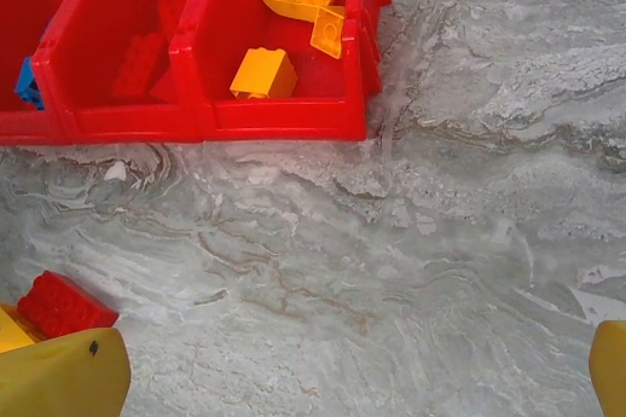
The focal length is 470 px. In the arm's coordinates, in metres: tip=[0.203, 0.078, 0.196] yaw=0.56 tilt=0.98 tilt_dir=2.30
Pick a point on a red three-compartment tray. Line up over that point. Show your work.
Red three-compartment tray: at (69, 6)
Where the gripper would land: (448, 402)
Error right in the image ~ -0.253 m
Error up in the image ~ 0.280 m
Image right, in the arm's axes = (cos(yaw), sin(yaw)) = (cos(0.56), sin(0.56)) = (0.847, 0.531)
Image up, in the arm's axes = (-sin(yaw), cos(yaw)) = (-0.531, 0.847)
Move = error right * image right + error up * image up = -0.253 * (0.847, 0.531) + 0.280 * (-0.531, 0.847) = (-0.363, 0.103) m
Goal = tip + move = (0.203, 0.078) + (-0.363, 0.103) = (-0.160, 0.181) m
Distance to move = sqrt((-0.363)**2 + 0.103**2) = 0.377 m
Lined up already (within 0.02 m)? 0.377 >= 0.02, so no
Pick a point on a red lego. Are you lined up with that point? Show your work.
Red lego: at (56, 305)
Where the gripper would land: (448, 402)
Error right in the image ~ -0.251 m
Error up in the image ~ 0.064 m
Image right, in the arm's axes = (cos(yaw), sin(yaw)) = (cos(0.56), sin(0.56)) = (0.847, 0.531)
Image up, in the arm's axes = (-sin(yaw), cos(yaw)) = (-0.531, 0.847)
Move = error right * image right + error up * image up = -0.251 * (0.847, 0.531) + 0.064 * (-0.531, 0.847) = (-0.247, -0.079) m
Goal = tip + move = (0.203, 0.078) + (-0.247, -0.079) = (-0.044, -0.001) m
Distance to move = sqrt((-0.247)**2 + (-0.079)**2) = 0.259 m
Lined up (within 0.02 m)? 0.259 >= 0.02, so no
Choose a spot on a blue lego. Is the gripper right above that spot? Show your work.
Blue lego: at (27, 90)
Where the gripper would land: (448, 402)
Error right in the image ~ -0.327 m
Error up in the image ~ 0.249 m
Image right, in the arm's axes = (cos(yaw), sin(yaw)) = (cos(0.56), sin(0.56)) = (0.847, 0.531)
Image up, in the arm's axes = (-sin(yaw), cos(yaw)) = (-0.531, 0.847)
Move = error right * image right + error up * image up = -0.327 * (0.847, 0.531) + 0.249 * (-0.531, 0.847) = (-0.409, 0.037) m
Goal = tip + move = (0.203, 0.078) + (-0.409, 0.037) = (-0.206, 0.115) m
Distance to move = sqrt((-0.409)**2 + 0.037**2) = 0.411 m
Lined up (within 0.02 m)? 0.411 >= 0.02, so no
